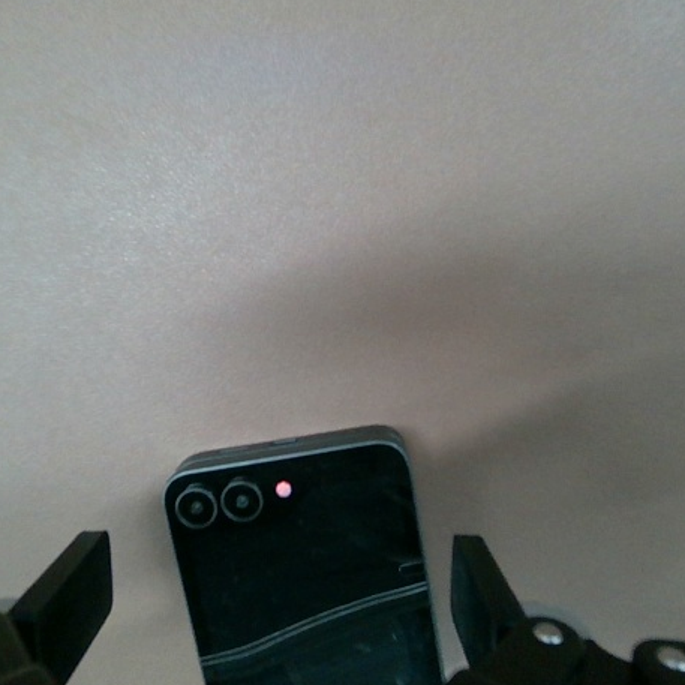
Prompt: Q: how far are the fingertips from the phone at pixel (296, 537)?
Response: 0.5 cm

